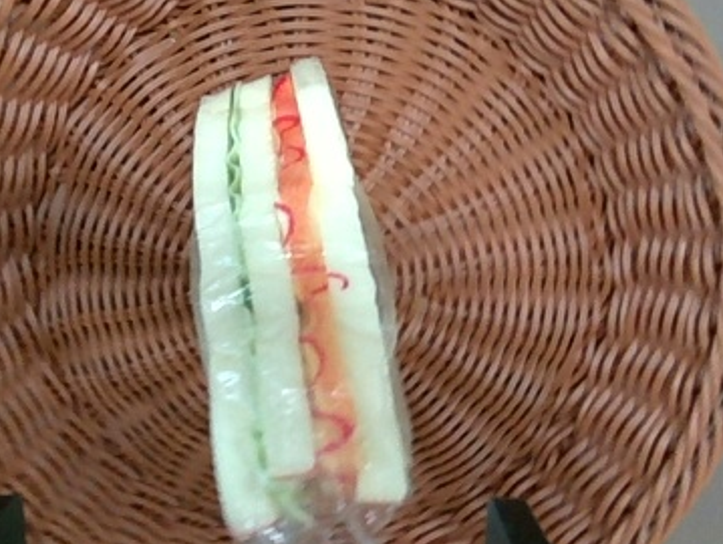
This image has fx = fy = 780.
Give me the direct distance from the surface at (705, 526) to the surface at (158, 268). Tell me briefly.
Around 25.1 cm, point to point.

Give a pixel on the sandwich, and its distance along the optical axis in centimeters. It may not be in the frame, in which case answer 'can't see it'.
(286, 307), 21.2 cm

